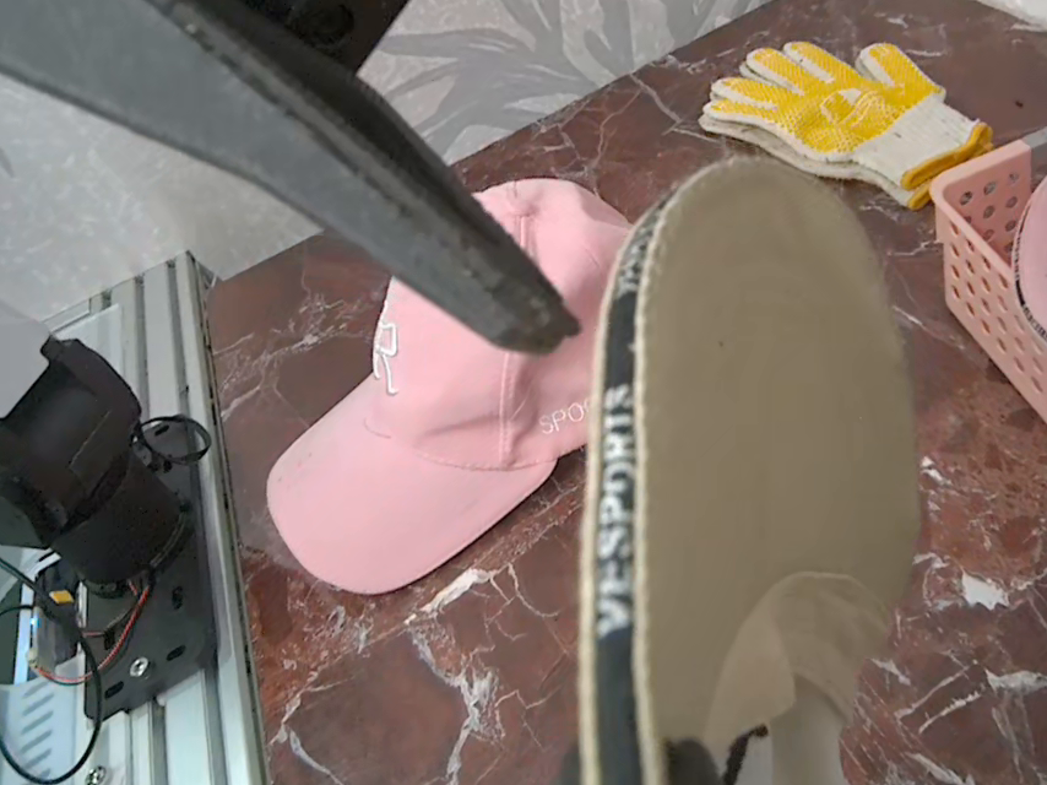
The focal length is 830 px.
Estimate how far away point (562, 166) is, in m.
0.712
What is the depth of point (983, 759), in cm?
34.1
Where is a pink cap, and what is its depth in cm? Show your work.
Location: (465, 420)
Endpoints: (376, 334), (562, 454)
Span in pixels = √((562 - 376)² + (454 - 334)²) = 221 px
True span ≈ 12.4 cm
Distance from the camera = focal length × true span / span in pixels = 830 × 12.4 / 221 = 46.6 cm
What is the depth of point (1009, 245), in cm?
49.3
